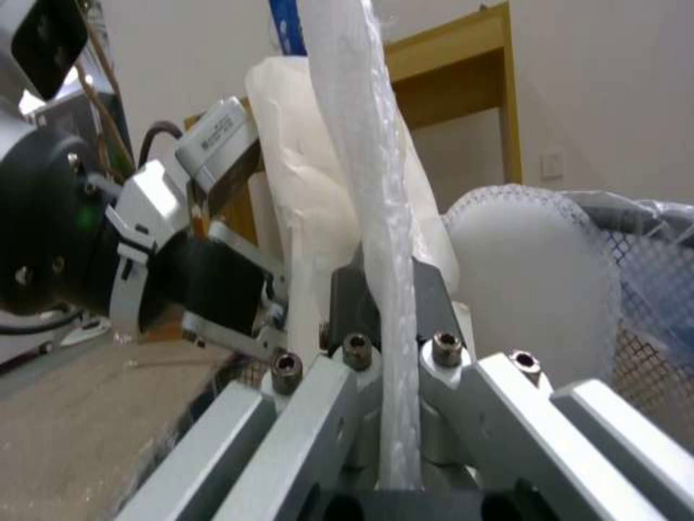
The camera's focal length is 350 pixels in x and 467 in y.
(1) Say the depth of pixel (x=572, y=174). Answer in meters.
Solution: Pixel (x=572, y=174) sits about 1.579 m away.
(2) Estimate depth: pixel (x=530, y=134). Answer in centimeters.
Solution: The camera is 159.8 cm from pixel (x=530, y=134).
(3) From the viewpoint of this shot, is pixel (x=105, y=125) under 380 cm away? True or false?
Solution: true
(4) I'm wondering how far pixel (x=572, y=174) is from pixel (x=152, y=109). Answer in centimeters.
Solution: I get 224.5 cm.
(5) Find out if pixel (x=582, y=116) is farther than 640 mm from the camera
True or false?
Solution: true
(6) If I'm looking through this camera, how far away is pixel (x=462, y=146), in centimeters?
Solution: About 164.3 cm from the camera.
